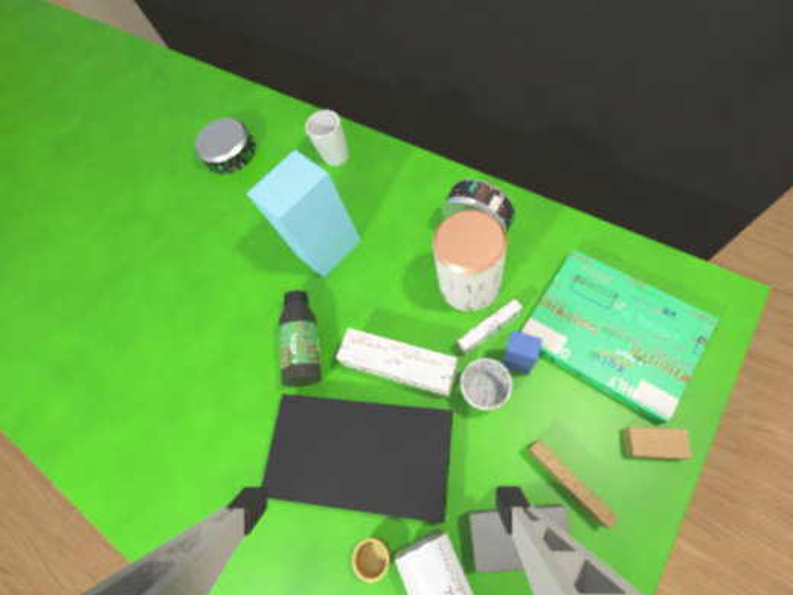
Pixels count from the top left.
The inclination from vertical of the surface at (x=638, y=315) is 90 degrees.
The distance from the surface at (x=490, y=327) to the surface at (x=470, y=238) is 4.2 inches.
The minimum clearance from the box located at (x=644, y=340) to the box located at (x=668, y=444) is 0.2 inches.
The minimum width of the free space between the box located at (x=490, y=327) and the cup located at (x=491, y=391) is 0.8 inches.
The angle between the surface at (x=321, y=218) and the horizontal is 90 degrees.
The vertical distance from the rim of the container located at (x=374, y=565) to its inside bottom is 0.8 inches.
